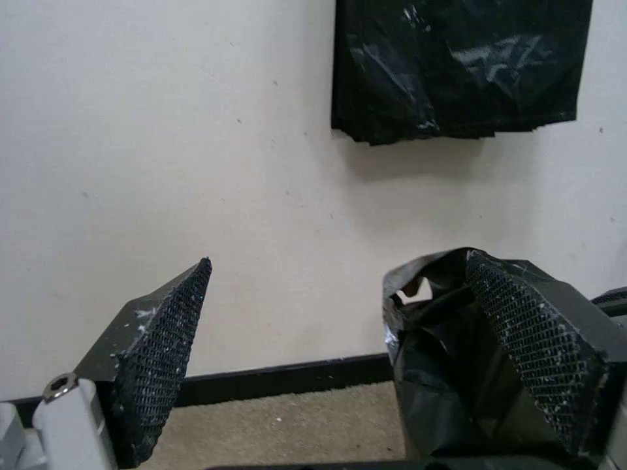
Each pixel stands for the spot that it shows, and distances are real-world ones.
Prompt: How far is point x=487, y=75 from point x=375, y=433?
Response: Close to 48.8 centimetres.

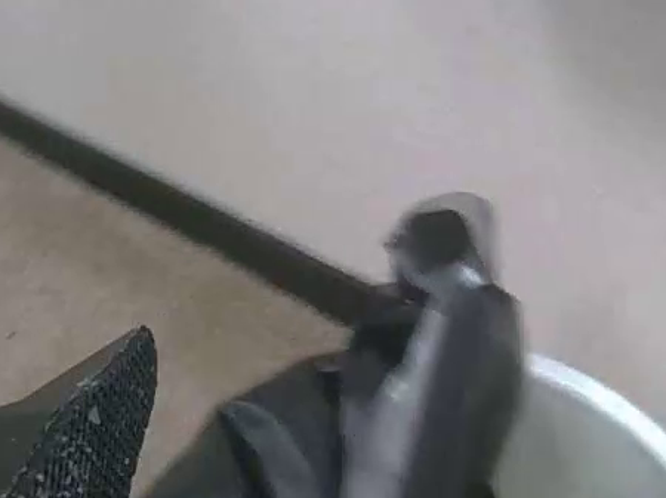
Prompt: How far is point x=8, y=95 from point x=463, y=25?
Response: Close to 73.2 centimetres.

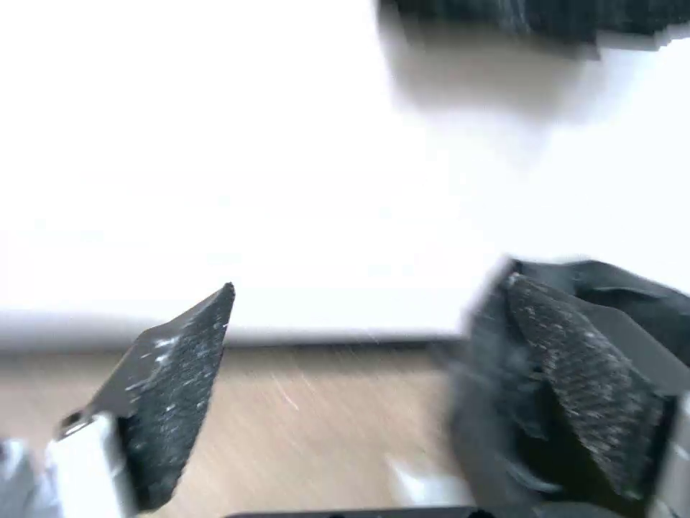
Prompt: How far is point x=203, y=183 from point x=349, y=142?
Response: Close to 20.7 centimetres.

